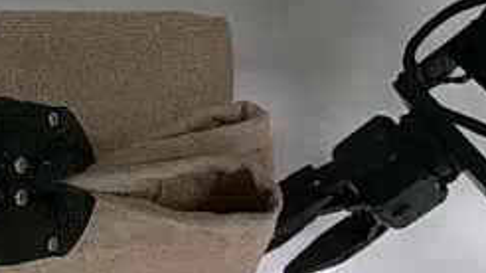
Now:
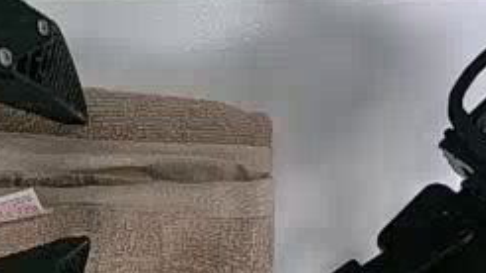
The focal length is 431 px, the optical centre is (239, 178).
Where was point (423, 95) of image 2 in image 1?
[398, 37]
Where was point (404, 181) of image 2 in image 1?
[366, 107]
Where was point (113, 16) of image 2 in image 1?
out of view
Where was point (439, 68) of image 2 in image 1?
[417, 15]
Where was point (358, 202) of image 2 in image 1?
[326, 117]
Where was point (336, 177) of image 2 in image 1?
[312, 91]
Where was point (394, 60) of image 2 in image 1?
[380, 0]
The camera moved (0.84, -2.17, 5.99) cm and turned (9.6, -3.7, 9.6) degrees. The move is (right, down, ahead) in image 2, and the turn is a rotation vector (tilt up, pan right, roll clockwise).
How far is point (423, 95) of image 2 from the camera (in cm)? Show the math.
Same point in image 1: (398, 37)
Lens distortion: small
Corrected for the turn = (398, 37) rotated by (-9.6, 3.7, -9.6) degrees = (403, 85)
Disparity in x = 403 − 423 = -20 px
Pixels from centre = 403 − 239 = 164 px
Depth = (focal length × move right − pixels from centre × move ahead) ÷ disparity = (431 × 0.84 − 164 × 5.99) ÷ (-20) = (362.04 − 982.36) ÷ (-20) = -620.32 ÷ (-20) = 31.0 cm
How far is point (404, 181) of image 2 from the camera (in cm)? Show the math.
Same point in image 1: (366, 107)
Lens distortion: small
Corrected for the turn = (366, 107) rotated by (-9.6, 3.7, -9.6) degrees = (387, 156)
Disparity in y = 156 − 181 = -25 px
Pixels from centre = 156 − 178 = -22 px
Depth = (focal length × move down − pixels from centre × move ahead) ÷ disparity = (431 × (-2.17) − (-22) × 5.99) ÷ (-25) = (-935.27 − (-131.78)) ÷ (-25) = -803.49 ÷ (-25) = 32.1 cm
